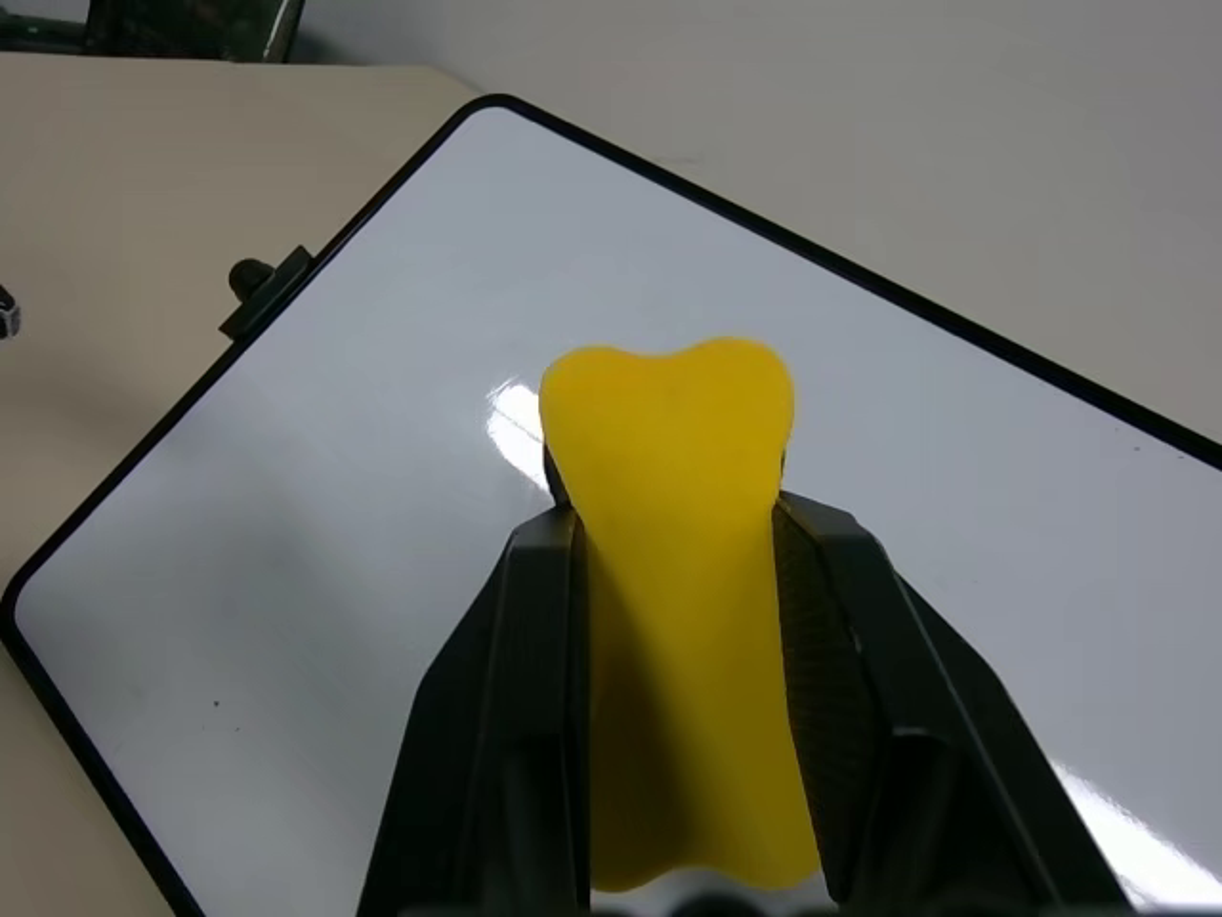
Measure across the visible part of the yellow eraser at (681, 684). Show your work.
True size ≈ 6.4 cm
Edges: (664, 355), (691, 864)
Size in pixels = √((691 - 664)² + (864 - 355)²) = 510 px
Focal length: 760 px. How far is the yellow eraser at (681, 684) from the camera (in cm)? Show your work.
Distance from the camera = focal length × true size / size in pixels = 760 × 6.4 / 510 = 9.5 cm
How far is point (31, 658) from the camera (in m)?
0.19
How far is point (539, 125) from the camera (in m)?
0.22
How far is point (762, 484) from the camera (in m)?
0.10
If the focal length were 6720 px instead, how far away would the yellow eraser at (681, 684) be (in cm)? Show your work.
Distance from the camera = focal length × true size / size in pixels = 6720 × 6.4 / 510 = 84.3 cm
